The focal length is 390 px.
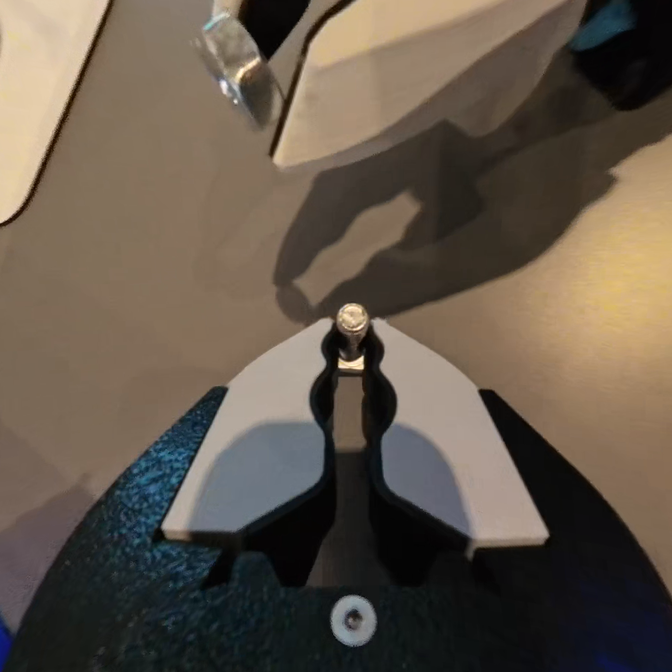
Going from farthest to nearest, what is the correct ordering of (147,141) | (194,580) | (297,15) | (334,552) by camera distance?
(147,141) > (334,552) > (297,15) > (194,580)

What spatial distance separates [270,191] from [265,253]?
0.028 metres

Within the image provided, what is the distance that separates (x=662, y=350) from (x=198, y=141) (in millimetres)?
213

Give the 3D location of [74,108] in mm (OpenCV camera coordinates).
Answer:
(-147, -128, 233)

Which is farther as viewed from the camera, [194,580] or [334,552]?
[334,552]

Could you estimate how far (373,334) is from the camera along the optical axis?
11.9 cm

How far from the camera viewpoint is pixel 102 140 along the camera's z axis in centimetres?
22.1

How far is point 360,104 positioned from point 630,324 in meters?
0.113

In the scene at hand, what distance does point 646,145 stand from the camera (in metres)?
0.129

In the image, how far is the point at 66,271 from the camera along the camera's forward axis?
21.7 centimetres

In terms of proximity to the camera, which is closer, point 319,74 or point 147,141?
point 319,74

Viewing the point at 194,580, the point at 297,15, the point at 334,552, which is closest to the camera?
the point at 194,580

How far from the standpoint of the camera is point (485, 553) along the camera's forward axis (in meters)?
0.060

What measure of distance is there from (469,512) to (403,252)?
0.109 meters

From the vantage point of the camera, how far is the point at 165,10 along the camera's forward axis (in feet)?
0.715

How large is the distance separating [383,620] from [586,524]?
0.130 feet

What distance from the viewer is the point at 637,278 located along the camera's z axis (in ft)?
0.407

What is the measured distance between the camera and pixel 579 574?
0.056 m

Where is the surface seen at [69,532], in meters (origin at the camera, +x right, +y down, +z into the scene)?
(-0.130, 0.097, 0.190)

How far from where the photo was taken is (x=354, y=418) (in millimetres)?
150

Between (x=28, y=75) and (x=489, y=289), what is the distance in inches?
11.59

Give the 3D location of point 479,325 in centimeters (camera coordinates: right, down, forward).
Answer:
(5.3, -0.3, 13.9)
